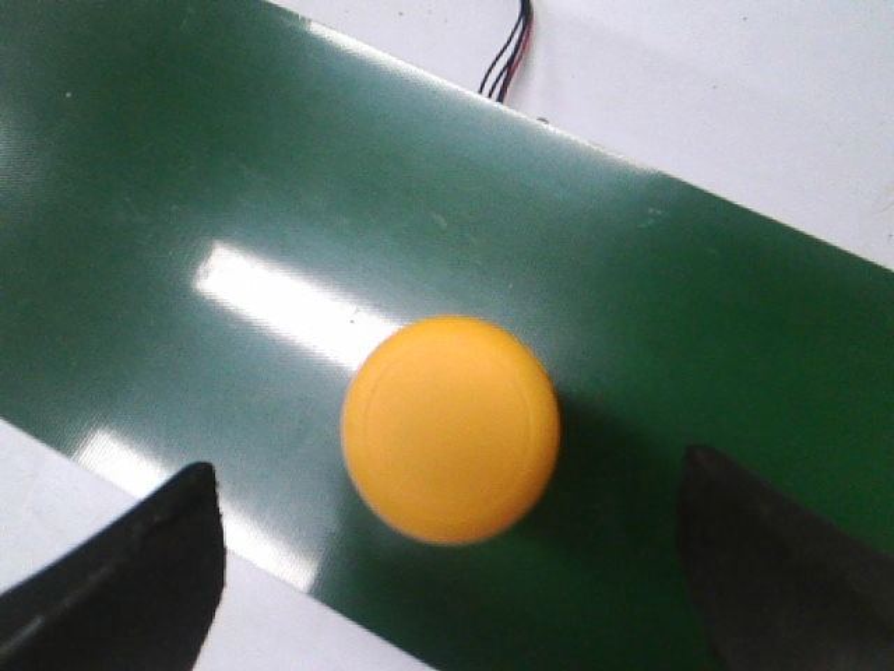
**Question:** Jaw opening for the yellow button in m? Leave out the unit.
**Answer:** 0.04

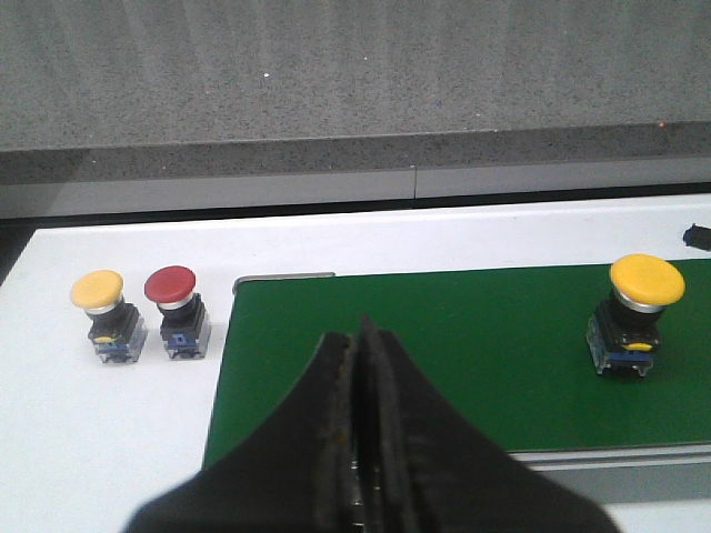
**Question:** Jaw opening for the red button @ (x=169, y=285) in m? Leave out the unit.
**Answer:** 0.04

